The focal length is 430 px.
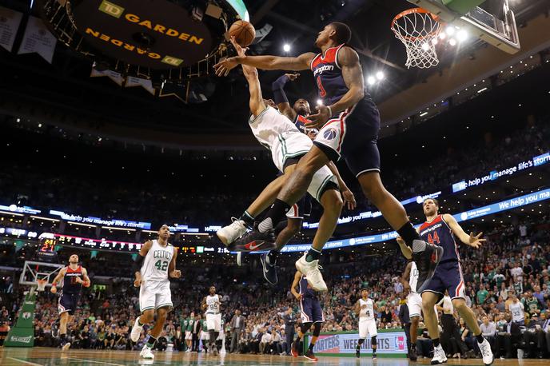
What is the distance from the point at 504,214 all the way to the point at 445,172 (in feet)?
14.5

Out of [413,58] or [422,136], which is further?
[422,136]

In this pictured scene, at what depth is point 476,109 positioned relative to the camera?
1022 inches

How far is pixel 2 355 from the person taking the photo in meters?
5.50

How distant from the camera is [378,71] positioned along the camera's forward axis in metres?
23.7

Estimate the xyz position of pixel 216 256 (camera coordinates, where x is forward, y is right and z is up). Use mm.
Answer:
(39438, -5358, -6743)

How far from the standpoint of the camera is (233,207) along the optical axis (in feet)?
129

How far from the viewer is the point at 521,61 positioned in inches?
866

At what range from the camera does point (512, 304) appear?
39.6ft

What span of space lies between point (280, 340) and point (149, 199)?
79.7 feet

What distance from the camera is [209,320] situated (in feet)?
44.6

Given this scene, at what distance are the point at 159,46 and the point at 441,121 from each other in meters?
20.5

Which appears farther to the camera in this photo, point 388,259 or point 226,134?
point 226,134

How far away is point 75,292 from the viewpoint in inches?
424

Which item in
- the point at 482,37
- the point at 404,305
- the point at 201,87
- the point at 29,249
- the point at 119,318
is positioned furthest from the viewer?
the point at 29,249

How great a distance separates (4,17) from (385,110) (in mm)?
22105

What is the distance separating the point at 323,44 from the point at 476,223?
25.4 m

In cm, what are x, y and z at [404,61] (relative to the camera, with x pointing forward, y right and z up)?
(2373, 708, 665)

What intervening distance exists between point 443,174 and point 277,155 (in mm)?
25419

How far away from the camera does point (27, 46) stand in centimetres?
1806

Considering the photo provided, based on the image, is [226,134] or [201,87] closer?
[201,87]

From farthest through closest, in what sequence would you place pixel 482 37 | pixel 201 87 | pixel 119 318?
pixel 119 318 → pixel 201 87 → pixel 482 37

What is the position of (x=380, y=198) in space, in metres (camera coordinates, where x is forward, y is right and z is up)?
(3.97, 0.97, -0.14)
